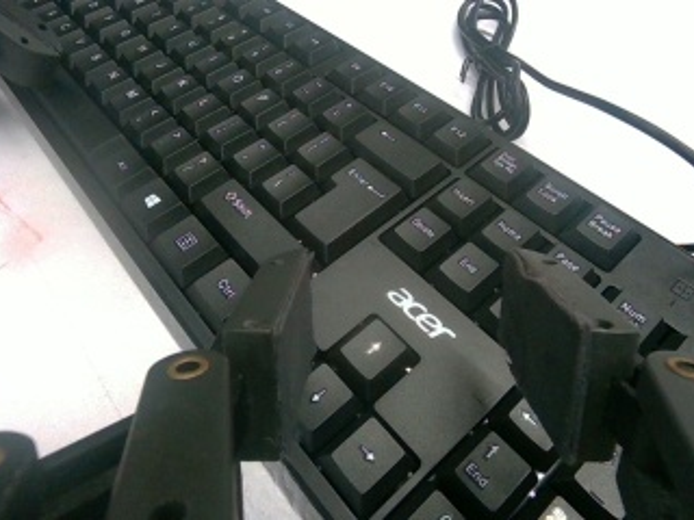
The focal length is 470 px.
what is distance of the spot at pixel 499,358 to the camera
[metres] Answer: 0.125
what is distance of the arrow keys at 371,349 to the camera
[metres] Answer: 0.126
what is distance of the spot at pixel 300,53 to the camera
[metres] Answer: 0.211
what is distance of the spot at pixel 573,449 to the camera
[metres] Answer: 0.073
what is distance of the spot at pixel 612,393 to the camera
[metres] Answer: 0.069
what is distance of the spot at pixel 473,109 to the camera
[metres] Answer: 0.205
